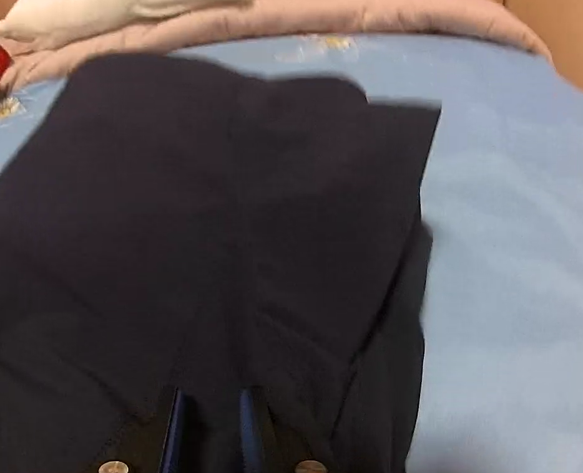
what is distance of the surface at <414, 29> to the camera
A. 18 inches
B. 37 inches
A

what is distance of the surface at <398, 405> to the camera
A. 8 inches
B. 4 inches
B

what is distance of the surface at <254, 353> to the camera
A. 9 inches
B. 2 inches
C. 5 inches
C

what is distance of the surface at <85, 10> to the camera
A. 28 inches
B. 12 inches
C. 18 inches
D. 44 inches
C

what is distance of the surface at <476, 93> to the camera
A. 12 inches
B. 17 inches
A

what is distance of the surface at <366, 381> to the camera
A. 7 inches
B. 4 inches
B

What distance separates the surface at <414, 29> from the surface at <398, 405>?
A. 20 inches
B. 13 inches
A

